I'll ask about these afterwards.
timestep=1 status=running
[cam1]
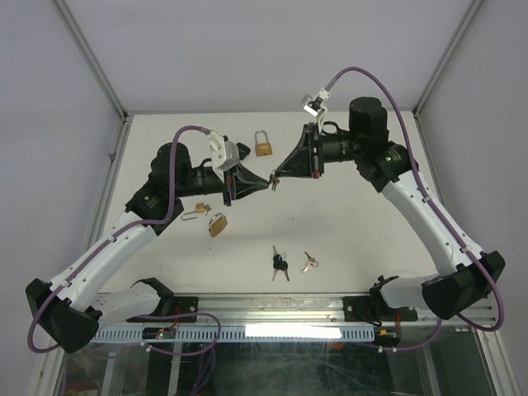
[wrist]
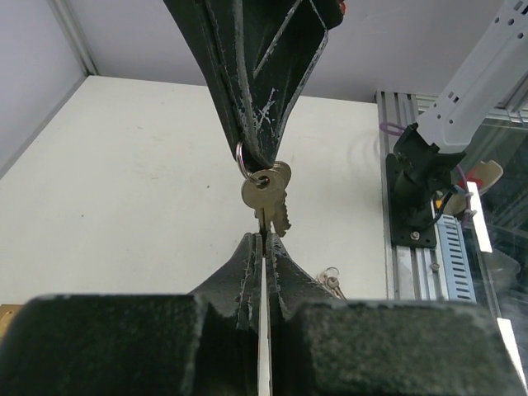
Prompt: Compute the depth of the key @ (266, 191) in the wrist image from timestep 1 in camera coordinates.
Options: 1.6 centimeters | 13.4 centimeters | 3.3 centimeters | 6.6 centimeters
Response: 13.4 centimeters

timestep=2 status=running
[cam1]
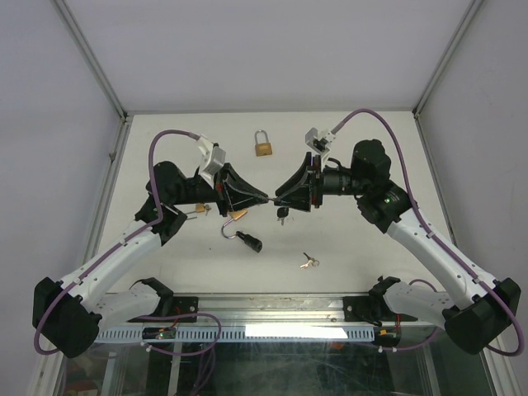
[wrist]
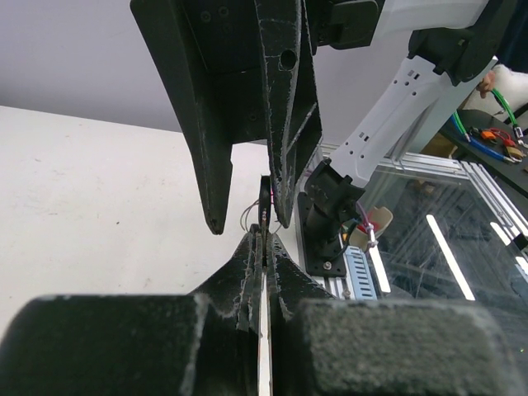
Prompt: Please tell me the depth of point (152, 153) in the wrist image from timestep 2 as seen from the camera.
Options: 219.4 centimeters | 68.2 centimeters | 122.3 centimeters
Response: 68.2 centimeters

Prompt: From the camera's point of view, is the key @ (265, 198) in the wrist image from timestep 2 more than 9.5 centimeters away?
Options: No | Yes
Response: Yes

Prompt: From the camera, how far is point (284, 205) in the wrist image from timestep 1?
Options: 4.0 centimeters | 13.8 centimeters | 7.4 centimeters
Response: 13.8 centimeters

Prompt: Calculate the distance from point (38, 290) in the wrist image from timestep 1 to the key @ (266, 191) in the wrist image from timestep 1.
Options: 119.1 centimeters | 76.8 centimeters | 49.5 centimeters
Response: 49.5 centimeters

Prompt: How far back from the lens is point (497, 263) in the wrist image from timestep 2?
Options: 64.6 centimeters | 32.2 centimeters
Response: 64.6 centimeters

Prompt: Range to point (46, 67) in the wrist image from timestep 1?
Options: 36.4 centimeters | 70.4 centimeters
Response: 70.4 centimeters

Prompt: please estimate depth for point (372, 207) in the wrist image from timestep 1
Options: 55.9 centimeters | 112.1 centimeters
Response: 55.9 centimeters

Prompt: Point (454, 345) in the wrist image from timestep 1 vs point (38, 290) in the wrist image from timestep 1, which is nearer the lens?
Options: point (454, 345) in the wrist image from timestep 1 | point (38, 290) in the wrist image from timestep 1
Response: point (454, 345) in the wrist image from timestep 1

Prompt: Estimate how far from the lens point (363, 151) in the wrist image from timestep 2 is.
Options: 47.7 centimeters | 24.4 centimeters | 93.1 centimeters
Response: 47.7 centimeters

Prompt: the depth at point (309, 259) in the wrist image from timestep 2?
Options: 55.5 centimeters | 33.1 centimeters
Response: 55.5 centimeters

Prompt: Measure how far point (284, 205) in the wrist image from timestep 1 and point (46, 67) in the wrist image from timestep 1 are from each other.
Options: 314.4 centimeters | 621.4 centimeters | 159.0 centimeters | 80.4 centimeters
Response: 80.4 centimeters

